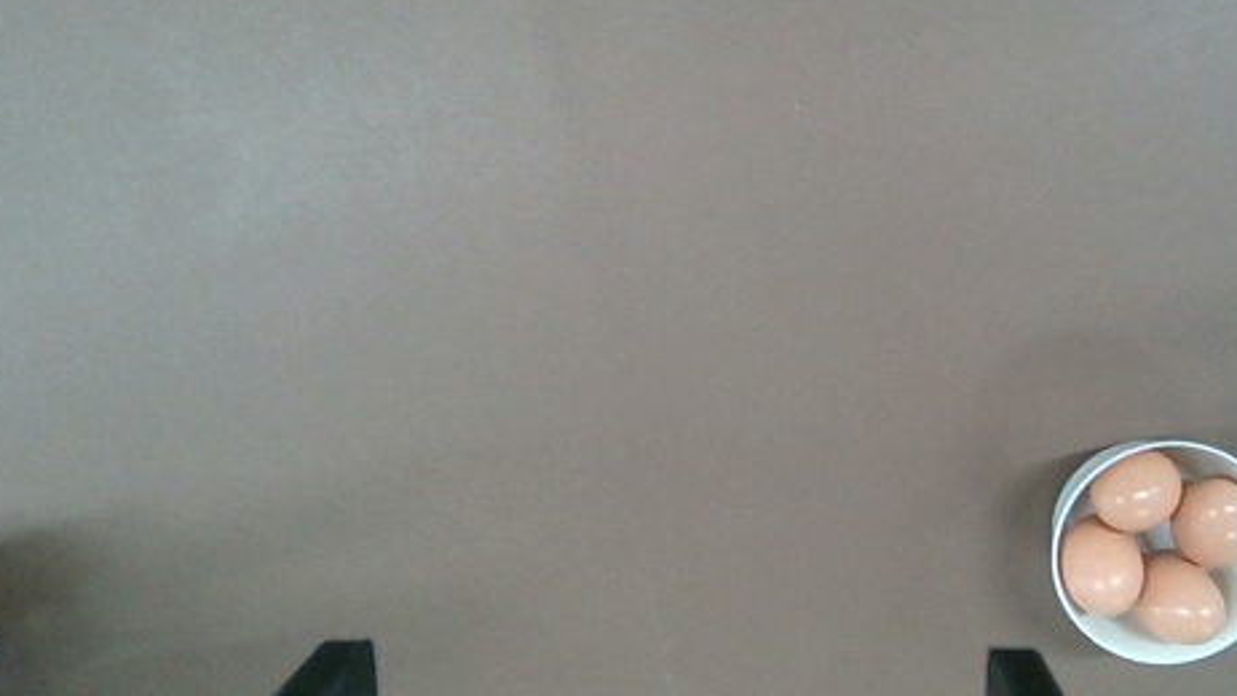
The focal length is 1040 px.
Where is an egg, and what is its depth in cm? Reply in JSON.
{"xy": [1136, 491], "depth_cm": 51.5}
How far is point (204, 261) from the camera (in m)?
0.565
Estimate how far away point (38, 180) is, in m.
0.562
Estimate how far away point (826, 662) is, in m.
0.580
